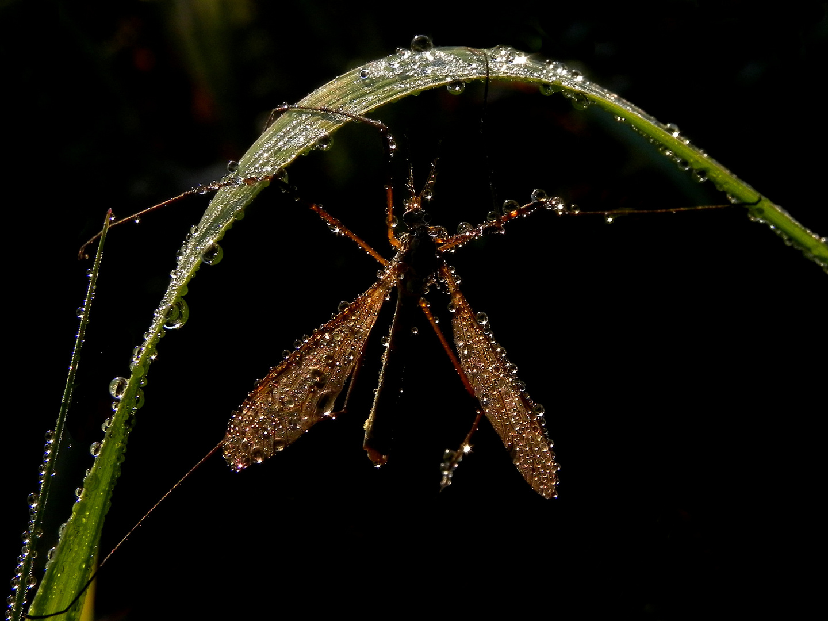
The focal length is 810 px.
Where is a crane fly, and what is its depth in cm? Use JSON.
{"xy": [348, 338], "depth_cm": 5.7}
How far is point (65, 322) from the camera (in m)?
0.058
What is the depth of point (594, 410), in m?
0.059
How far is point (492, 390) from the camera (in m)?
0.055
